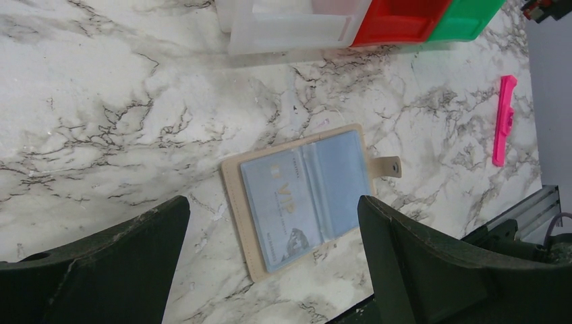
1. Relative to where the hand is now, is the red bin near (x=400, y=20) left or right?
right
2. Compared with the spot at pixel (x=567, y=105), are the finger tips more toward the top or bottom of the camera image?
Bottom
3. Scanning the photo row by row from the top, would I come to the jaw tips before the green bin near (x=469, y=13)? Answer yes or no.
No
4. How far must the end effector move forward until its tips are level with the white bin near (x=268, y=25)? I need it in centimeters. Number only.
12.8
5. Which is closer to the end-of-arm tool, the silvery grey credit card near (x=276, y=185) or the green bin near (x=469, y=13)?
silvery grey credit card
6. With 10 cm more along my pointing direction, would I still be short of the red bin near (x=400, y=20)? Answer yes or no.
Yes
